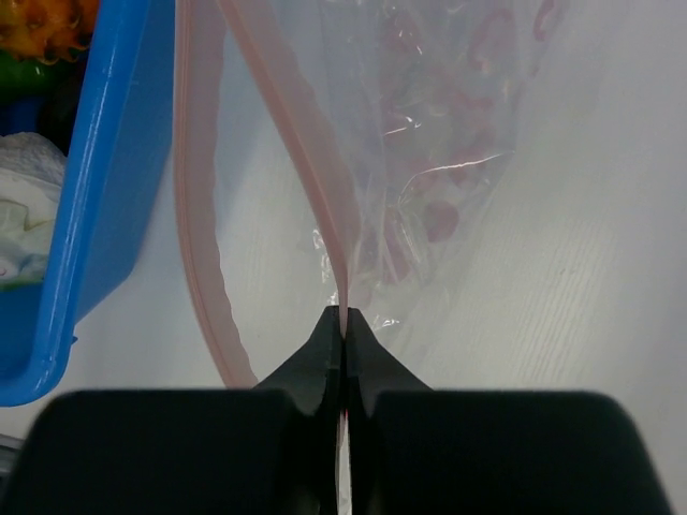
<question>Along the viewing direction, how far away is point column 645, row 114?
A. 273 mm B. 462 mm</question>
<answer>A</answer>
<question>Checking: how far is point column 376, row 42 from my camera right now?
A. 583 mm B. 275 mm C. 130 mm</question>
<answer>B</answer>
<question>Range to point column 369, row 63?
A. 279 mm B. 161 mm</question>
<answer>A</answer>
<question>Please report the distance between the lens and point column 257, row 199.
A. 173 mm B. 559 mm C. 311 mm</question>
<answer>C</answer>
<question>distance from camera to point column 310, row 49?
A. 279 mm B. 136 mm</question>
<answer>A</answer>
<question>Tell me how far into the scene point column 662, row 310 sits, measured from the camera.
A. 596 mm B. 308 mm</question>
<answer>B</answer>
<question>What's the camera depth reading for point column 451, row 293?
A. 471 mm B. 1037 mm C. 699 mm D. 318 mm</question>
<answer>D</answer>
